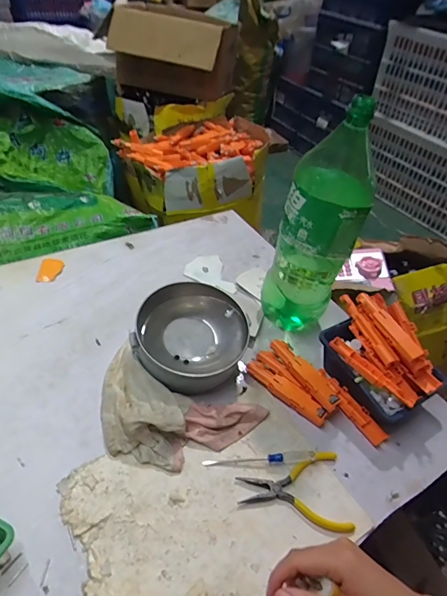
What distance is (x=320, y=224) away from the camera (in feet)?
1.587

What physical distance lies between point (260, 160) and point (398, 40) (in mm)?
1051

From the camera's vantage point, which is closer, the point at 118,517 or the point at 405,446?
the point at 118,517

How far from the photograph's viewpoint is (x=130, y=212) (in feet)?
2.606

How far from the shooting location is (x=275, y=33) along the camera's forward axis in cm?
197.6

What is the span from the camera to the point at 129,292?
652 mm

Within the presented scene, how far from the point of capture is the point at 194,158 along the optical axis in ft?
3.150

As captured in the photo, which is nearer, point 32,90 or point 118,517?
point 118,517

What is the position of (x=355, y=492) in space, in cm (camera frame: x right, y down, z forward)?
(14.7, 21.7, 45.1)

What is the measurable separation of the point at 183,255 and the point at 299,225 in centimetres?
27.5

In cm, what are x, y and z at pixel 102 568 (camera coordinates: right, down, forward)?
(-11.2, 24.9, 37.2)

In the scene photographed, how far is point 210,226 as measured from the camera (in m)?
0.796

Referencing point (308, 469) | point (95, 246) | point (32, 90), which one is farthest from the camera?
point (32, 90)

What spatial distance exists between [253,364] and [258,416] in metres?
0.074

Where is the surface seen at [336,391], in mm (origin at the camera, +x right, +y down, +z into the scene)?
(153, 126, 546)

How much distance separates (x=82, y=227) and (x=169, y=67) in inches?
21.17

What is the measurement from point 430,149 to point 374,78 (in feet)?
1.256

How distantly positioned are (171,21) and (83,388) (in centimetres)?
88.5

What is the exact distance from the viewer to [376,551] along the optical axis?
0.739 m

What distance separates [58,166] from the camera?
97.4 centimetres

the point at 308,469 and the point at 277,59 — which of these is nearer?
the point at 308,469

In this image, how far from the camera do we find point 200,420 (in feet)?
1.568

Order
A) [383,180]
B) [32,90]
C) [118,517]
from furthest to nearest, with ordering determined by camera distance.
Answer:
[383,180] > [32,90] > [118,517]
